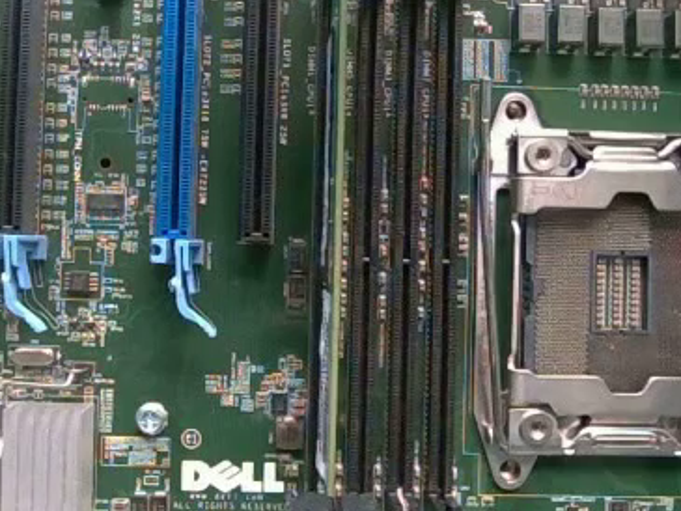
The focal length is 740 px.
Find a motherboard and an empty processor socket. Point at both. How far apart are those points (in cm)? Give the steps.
Motherboard: pixel (112, 345), depth ≈ 19.0 cm
Empty processor socket: pixel (625, 290), depth ≈ 19.2 cm
Gap across the image ≈ 13.5 cm
Depth gap = 19.2 − 19.0 = 0.2 cm
Straight-line distance = √(gap across the image² + depth gap²) = √(13.5² + 0.2²) = 13.5 cm
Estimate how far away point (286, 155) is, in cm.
19.3
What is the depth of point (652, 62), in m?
0.196
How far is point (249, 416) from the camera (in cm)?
19.1
